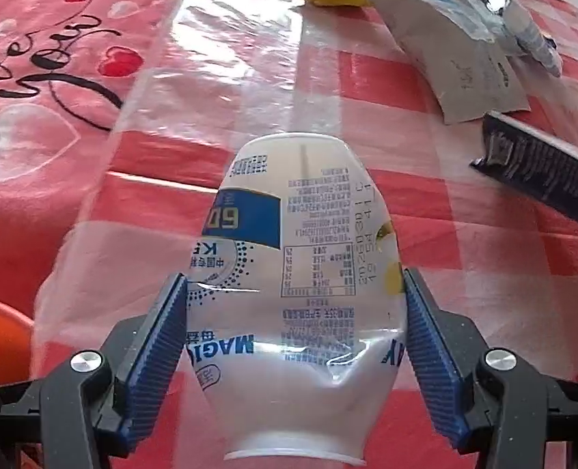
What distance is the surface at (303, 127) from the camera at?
21.8cm
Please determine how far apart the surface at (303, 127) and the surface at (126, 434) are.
18.1cm
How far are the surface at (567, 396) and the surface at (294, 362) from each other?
6.5cm
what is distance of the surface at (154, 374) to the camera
8.7cm
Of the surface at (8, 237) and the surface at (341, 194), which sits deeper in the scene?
the surface at (8, 237)
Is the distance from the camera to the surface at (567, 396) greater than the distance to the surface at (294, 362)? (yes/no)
no
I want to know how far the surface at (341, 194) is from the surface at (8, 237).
26.0cm
